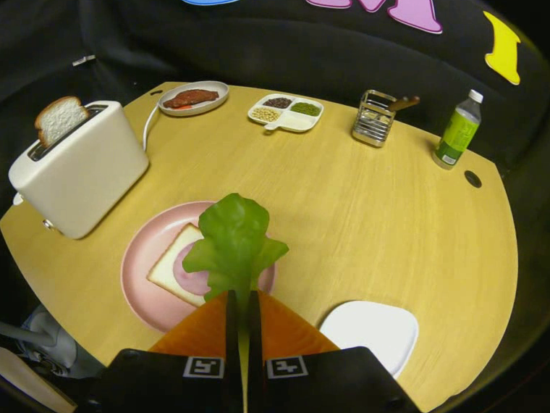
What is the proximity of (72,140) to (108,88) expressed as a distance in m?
0.85

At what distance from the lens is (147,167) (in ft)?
1.36

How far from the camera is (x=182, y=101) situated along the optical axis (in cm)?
53.7

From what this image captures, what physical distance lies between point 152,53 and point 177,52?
0.13 metres

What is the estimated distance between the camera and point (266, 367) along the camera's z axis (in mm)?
66

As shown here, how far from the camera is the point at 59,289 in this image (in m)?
0.25

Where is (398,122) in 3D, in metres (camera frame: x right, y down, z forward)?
(0.333, -0.246, 0.530)

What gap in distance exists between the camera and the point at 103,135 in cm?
27.2

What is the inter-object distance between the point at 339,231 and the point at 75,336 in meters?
0.45

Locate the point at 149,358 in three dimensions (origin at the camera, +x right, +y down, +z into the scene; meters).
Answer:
(-0.044, 0.065, 0.061)

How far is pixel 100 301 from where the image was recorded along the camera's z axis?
0.25m

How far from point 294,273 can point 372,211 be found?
17.1 cm

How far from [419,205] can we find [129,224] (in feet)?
1.63

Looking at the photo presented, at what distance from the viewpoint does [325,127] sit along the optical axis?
0.50 m

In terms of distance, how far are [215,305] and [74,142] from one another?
0.31m

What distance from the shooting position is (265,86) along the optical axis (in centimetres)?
65.1

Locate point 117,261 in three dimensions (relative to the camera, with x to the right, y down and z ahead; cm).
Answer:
(-23.4, 9.9, 29.2)

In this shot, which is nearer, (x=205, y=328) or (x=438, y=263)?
(x=205, y=328)

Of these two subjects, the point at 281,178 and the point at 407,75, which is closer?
the point at 281,178

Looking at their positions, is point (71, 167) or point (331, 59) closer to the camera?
point (71, 167)

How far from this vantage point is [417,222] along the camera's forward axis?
1.132 feet

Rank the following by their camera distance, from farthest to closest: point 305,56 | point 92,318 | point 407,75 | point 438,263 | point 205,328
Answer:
1. point 305,56
2. point 407,75
3. point 438,263
4. point 92,318
5. point 205,328

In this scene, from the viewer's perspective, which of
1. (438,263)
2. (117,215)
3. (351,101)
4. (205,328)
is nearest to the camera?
(205,328)
